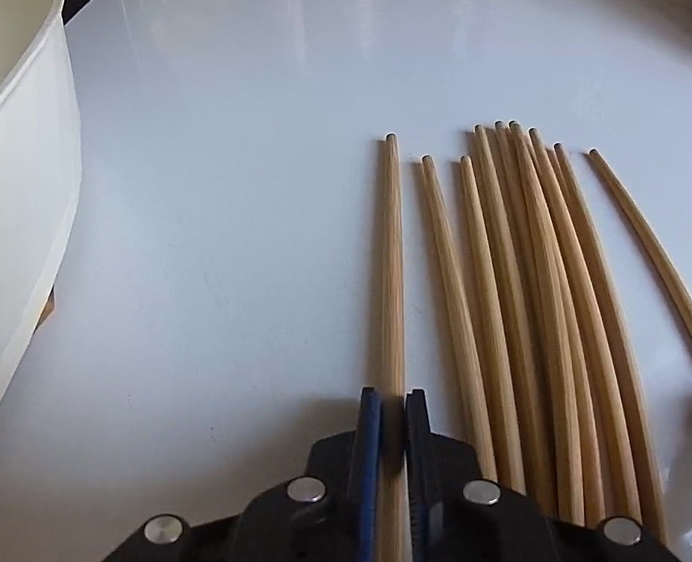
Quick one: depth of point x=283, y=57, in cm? 23.1 cm
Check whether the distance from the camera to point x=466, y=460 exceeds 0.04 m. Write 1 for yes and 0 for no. 1
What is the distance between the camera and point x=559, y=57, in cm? 24.4 cm
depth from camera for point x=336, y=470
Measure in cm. 8.6 cm
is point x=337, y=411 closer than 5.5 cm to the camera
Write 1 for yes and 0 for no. 0
